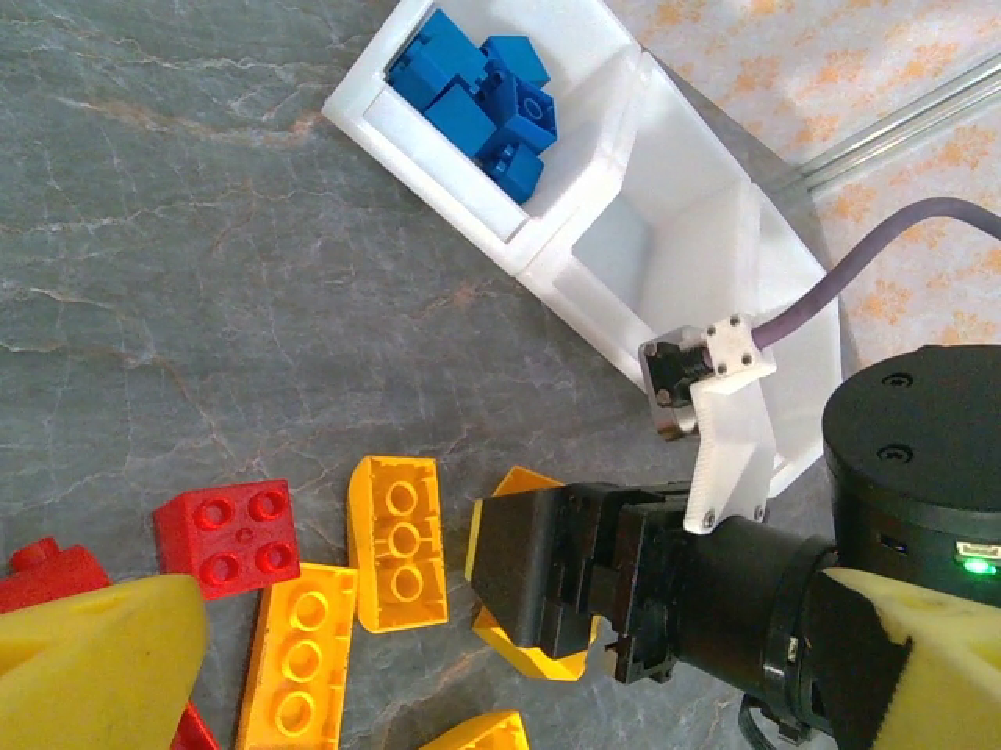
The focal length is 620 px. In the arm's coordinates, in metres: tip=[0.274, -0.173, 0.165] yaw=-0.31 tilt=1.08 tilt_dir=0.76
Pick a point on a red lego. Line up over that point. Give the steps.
Red lego: pixel (224, 535)
Spot straight below the gripper: (193, 634)
Error right in the picture ~ -0.008 m, ignoring height (the point only appears right of the landing spot because of the viewpoint)
Error up in the picture ~ 0.026 m
Picture right, in the arm's axes = (cos(yaw), sin(yaw)) = (cos(-0.31), sin(-0.31)) = (0.952, -0.305)
Picture up, in the arm's axes = (-sin(yaw), cos(yaw)) = (0.305, 0.952)
Move = error right * picture right + error up * picture up = -0.008 * (0.952, -0.305) + 0.026 * (0.305, 0.952) = (0.000, 0.027) m
Target = tip + move = (0.274, -0.173) + (0.000, 0.027) = (0.274, -0.146) m
Distance to move = sqrt(0.000**2 + 0.027**2) = 0.027 m
Lined up already (within 0.02 m)? 0.027 >= 0.02, so no
